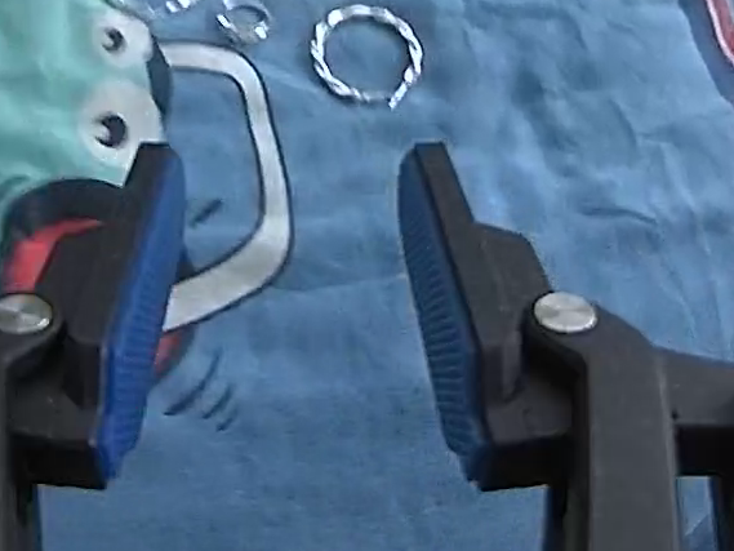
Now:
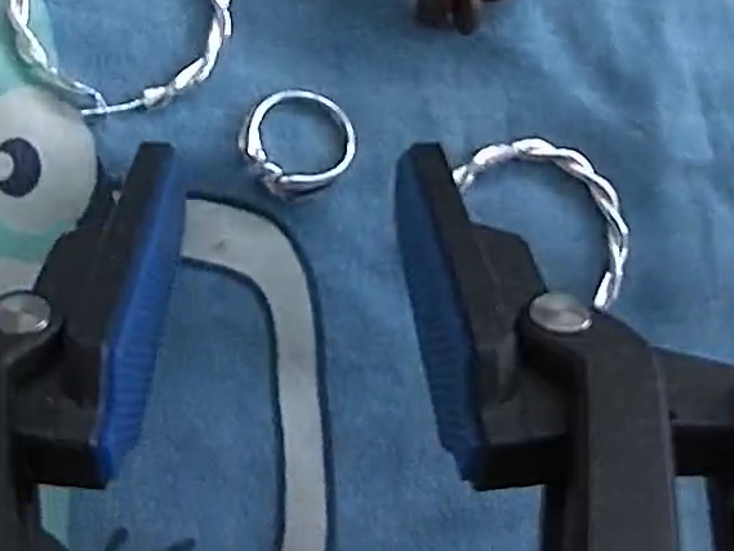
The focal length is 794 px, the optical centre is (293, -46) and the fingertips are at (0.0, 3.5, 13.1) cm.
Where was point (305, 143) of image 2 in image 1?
[247, 19]
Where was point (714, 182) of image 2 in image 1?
[467, 18]
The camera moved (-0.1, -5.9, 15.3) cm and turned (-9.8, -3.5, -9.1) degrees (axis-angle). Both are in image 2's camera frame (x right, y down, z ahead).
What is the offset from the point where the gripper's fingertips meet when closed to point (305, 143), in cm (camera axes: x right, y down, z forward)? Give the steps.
Match in image 1: (247, 19)
Lens distortion: small
Without the rotation = (247, 19) rotated by (9.8, 3.5, 9.1) degrees = (297, -121)
Disparity in y = -121 - 143 = -264 px
Pixels from centre = -121 - (-46) = -75 px
Depth = (focal length * move down - pixels from centre * move ahead) / disparity = (794 * (-5.9) - (-75) * 15.3) / (-264) = (-4684.6 - (-1147.5)) / (-264) = -3537.1 / (-264) = 13.4 cm
Right of the camera = (x - centre x) * depth / focal length = (305 - 293) * 13.4 / 794 = 0.2 cm
Down from the camera = (y - centre y) * depth / focal length = (143 - (-46)) * 13.4 / 794 = 3.2 cm
Offset = (right, down, depth) - fingertips = (0.2, 3.2, 13.4) - (0.0, 3.5, 13.1) = (0.2, -0.3, 0.3) cm
Between the fingers? yes
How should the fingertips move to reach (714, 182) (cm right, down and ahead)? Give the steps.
Match in image 1: (467, 18)
Lens distortion: too large to triangulate
Estimated depth ~ 13.9 cm
Right of the camera ~ 8.5 cm
Down from the camera ~ 4.6 cm
Offset = (right, down, depth) - fingertips = (8.5, 4.6, 13.9) - (0.0, 3.5, 13.1) = (8.5, 1.1, 0.8) cm
Between the fingers? no
